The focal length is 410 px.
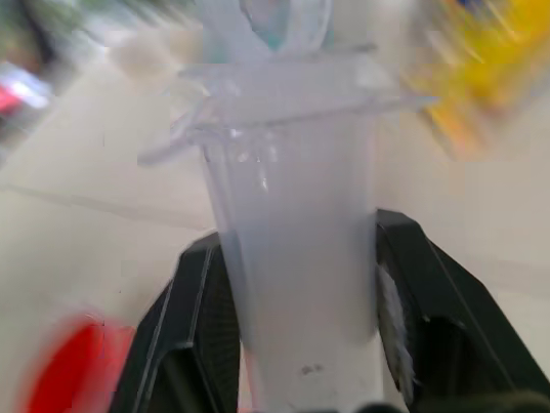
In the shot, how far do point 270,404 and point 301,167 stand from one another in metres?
0.054

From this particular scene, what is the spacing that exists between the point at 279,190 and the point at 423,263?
0.090ft

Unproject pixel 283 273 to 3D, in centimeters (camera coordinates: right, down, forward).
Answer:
(0.2, 1.3, 7.8)

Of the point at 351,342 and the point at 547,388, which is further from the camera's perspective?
the point at 351,342

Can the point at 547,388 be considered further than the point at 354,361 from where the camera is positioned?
No

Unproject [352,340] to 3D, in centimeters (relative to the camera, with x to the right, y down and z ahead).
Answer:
(1.6, 2.8, 8.5)

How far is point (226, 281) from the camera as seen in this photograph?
0.078 meters

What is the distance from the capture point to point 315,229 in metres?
0.076

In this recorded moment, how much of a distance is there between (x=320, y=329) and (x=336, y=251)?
1.8 cm

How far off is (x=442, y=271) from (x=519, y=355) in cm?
1.8

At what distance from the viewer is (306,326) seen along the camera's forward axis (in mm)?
83

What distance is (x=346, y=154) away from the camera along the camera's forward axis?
0.073 metres

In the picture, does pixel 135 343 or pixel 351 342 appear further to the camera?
pixel 351 342

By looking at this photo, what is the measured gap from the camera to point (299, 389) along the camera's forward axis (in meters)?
0.089

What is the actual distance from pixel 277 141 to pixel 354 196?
0.018 metres

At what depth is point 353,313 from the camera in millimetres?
82

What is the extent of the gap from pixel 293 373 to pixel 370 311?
2.2cm

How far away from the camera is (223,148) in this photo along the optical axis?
0.233 feet

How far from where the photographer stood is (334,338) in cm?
8.5

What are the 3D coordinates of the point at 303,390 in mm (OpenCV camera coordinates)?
(6, 41, 90)

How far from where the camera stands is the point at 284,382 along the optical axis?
0.088 metres
